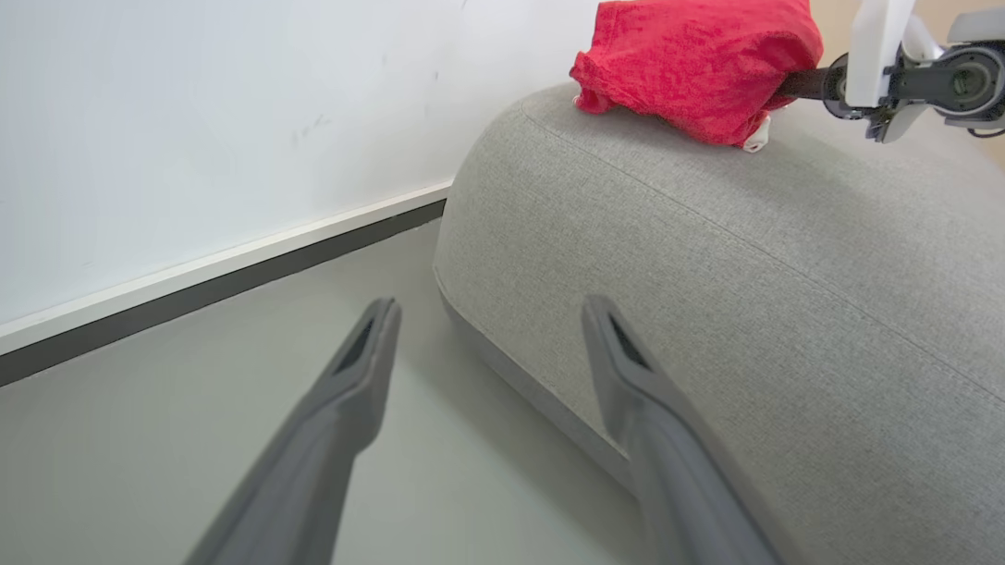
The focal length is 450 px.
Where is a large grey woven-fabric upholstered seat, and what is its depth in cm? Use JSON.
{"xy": [767, 290], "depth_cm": 30.4}
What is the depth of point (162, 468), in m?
0.413
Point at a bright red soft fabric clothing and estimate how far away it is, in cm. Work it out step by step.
Pixel: (696, 61)
Opposite edges: (595, 20), (820, 77)
Span in the image = √((820 - 595)² + (77 - 20)²) = 232 px
Physical span ≈ 17.5 cm
Distance from the camera = focal length × physical span / span in the image = 450 × 17.5 / 232 = 33.9 cm
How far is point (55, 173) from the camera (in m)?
0.376
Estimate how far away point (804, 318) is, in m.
0.294
